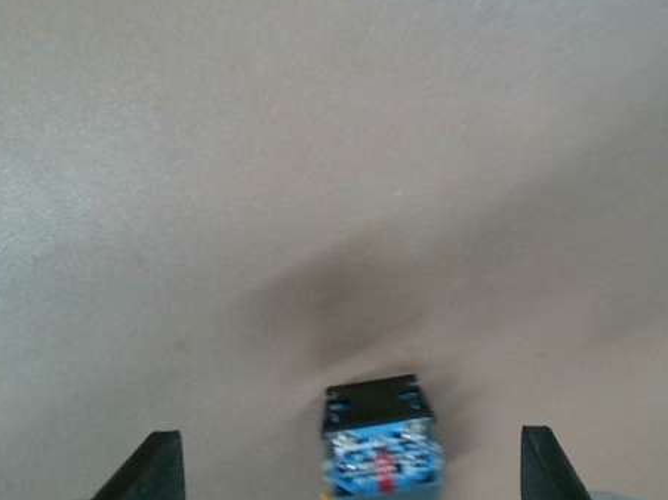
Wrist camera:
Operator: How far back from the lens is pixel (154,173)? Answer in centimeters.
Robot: 18.0
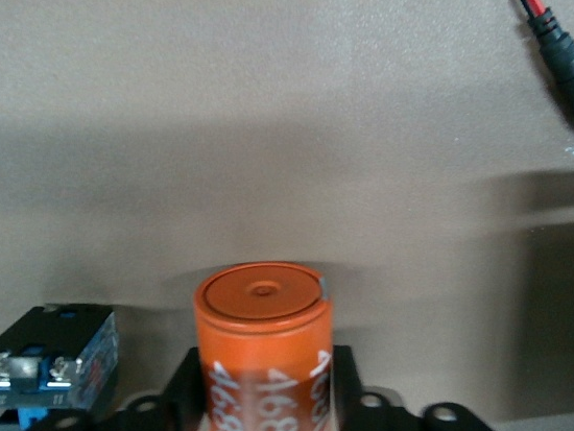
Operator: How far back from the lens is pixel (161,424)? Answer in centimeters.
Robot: 10.7
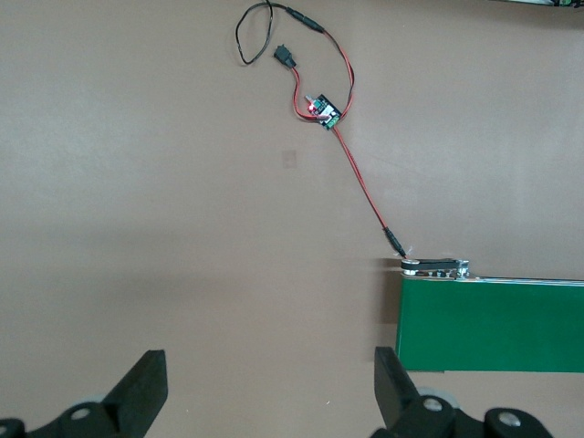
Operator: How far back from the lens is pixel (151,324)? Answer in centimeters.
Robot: 60.2
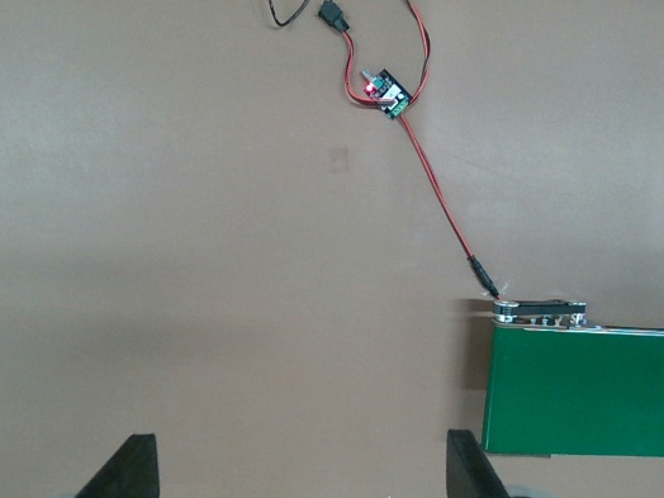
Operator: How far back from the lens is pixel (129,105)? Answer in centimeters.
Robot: 56.8
